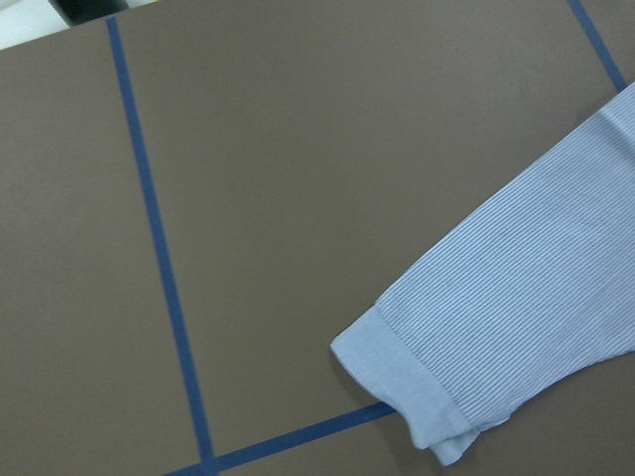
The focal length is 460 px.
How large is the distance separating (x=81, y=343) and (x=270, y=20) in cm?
26.6

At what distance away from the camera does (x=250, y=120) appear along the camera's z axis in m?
0.325

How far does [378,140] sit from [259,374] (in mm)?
175

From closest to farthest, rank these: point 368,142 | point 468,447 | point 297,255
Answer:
1. point 468,447
2. point 297,255
3. point 368,142

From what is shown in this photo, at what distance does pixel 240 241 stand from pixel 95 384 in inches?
4.61

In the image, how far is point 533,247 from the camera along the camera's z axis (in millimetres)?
294

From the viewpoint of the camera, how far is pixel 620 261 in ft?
0.954

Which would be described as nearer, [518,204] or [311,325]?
[311,325]

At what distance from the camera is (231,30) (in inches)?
13.84

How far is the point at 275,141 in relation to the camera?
1.049 feet

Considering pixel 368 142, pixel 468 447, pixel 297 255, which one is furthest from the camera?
pixel 368 142

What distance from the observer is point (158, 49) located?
344 millimetres

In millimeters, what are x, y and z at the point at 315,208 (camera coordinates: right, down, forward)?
(-2, -21, 303)

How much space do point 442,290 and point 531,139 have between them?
13.2 centimetres

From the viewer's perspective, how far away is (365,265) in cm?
29.1

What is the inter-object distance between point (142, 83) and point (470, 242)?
255mm

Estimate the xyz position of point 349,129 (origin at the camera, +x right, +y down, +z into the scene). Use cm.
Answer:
(2.2, -7.8, 32.4)

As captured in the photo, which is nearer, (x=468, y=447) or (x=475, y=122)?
(x=468, y=447)

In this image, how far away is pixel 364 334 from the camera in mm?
269

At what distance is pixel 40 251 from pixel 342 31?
0.865ft

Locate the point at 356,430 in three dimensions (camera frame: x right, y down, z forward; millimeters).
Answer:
(21, 105, 255)

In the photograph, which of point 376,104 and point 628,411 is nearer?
point 628,411

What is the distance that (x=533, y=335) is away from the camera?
27.2 centimetres
